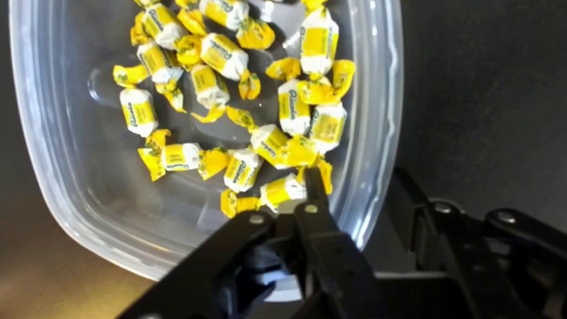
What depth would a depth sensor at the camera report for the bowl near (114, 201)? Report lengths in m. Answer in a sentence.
Seen from the camera, the bowl near (114, 201) lies at a depth of 0.222 m.

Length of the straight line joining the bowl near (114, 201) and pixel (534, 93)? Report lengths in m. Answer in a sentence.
Between the bowl near (114, 201) and pixel (534, 93), the distance is 0.223 m.

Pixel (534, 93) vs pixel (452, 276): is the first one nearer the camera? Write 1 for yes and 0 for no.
0

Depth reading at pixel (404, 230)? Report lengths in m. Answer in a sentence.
The camera is separated from pixel (404, 230) by 0.144 m.

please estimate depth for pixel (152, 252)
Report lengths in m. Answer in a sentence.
The image puts pixel (152, 252) at a depth of 0.202 m.

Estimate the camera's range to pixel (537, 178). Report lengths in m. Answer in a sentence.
Relative to the camera, pixel (537, 178) sits at a depth of 0.164 m.

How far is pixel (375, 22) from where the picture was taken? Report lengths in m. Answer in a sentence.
Looking through the camera, pixel (375, 22) is about 0.152 m away.

